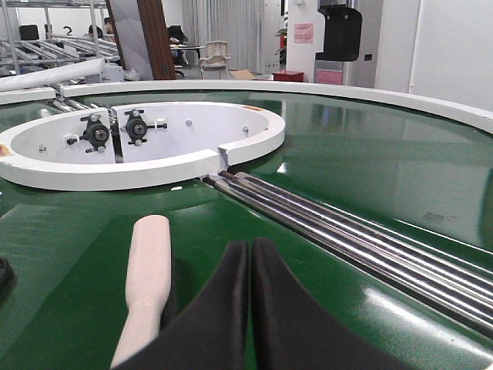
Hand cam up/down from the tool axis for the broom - Down
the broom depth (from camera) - 13 inches
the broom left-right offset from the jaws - Left by 3 inches
